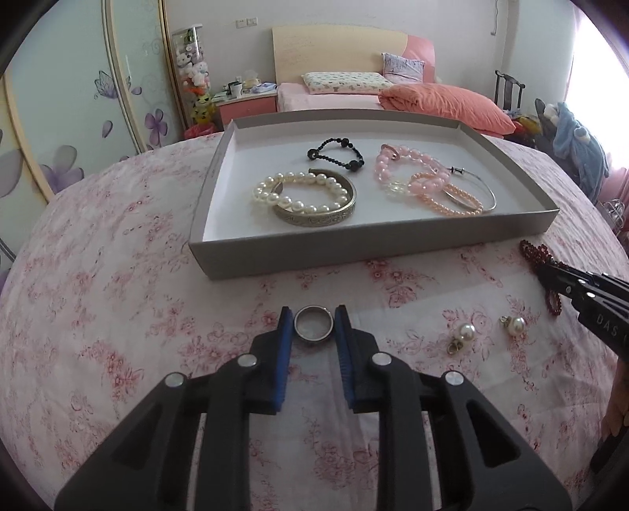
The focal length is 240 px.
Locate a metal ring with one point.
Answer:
[313,322]

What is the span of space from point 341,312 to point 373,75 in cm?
210.1

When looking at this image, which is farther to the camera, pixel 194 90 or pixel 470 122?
pixel 194 90

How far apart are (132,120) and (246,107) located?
2.823 feet

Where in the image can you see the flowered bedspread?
[98,298]

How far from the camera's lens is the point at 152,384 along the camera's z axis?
0.10 metres

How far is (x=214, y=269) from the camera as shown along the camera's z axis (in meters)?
0.14

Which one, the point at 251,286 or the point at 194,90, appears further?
the point at 194,90

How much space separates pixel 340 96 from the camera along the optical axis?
1.35 m

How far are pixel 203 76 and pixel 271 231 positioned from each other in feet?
6.61

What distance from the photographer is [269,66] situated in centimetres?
152.6

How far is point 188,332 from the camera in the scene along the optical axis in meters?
0.12

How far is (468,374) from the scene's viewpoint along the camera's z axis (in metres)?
0.10

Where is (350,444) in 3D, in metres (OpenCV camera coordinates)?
(0.017, 0.087, 0.086)

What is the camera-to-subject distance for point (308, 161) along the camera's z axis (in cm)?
22.8

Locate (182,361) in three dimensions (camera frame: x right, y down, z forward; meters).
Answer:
(-0.072, 0.058, 0.110)

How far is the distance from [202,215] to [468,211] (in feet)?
0.70

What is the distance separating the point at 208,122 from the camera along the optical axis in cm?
161.7
